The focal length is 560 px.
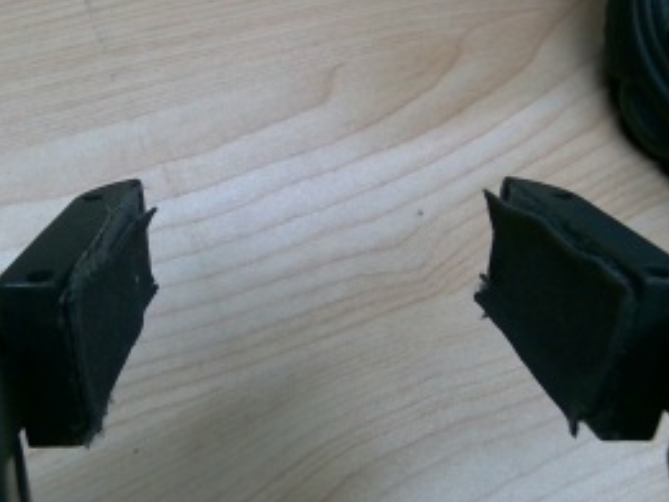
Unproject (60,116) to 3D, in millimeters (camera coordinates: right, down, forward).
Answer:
(-82, -40, 157)

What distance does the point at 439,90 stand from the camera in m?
0.19

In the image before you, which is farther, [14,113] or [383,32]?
[383,32]

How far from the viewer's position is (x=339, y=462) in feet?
0.45

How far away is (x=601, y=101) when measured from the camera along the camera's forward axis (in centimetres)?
20.2

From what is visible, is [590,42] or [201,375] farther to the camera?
[590,42]

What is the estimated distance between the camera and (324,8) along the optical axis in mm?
194

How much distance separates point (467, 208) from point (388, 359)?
54 millimetres

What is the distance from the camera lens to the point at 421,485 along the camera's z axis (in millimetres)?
138

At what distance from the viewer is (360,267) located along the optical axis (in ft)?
0.52

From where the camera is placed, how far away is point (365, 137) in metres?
0.17

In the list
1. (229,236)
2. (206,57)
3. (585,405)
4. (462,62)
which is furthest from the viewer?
(462,62)

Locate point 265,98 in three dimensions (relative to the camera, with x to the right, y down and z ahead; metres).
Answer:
(-0.022, -0.049, 0.174)

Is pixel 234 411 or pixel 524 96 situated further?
pixel 524 96

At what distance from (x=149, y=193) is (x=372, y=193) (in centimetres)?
6.5

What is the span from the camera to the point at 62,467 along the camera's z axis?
122 mm

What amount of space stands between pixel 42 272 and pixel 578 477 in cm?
13.6

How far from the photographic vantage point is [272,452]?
134mm

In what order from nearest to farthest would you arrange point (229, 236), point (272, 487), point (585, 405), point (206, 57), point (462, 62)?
point (585, 405) < point (272, 487) < point (229, 236) < point (206, 57) < point (462, 62)

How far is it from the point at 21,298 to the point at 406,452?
4.01 inches

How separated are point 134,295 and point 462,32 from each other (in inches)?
6.28

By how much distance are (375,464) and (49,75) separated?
0.15 meters

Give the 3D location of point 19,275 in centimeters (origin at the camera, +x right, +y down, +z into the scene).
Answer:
(-4.2, 0.3, 7.1)
